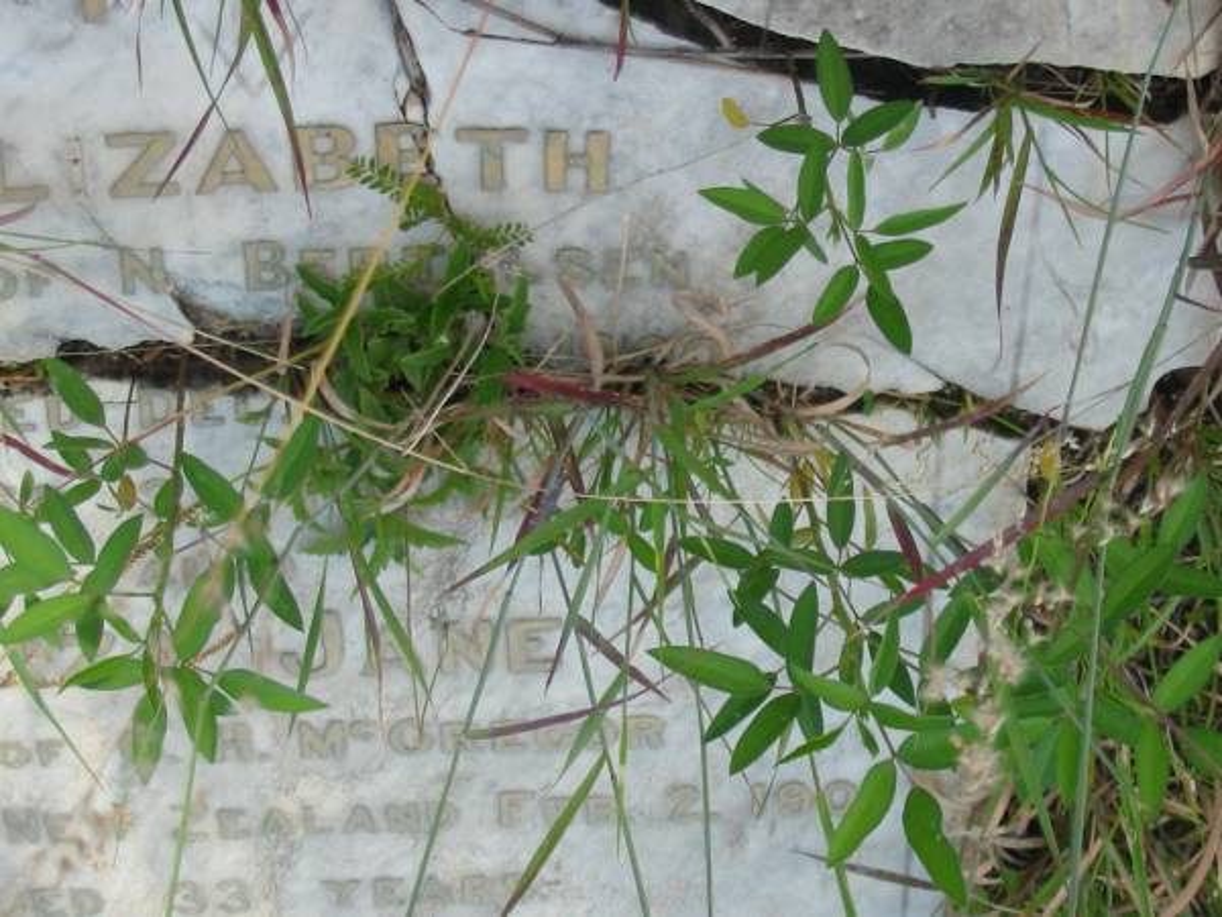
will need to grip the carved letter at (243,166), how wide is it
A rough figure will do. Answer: 28 mm
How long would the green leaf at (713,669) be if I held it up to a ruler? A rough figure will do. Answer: 52 mm
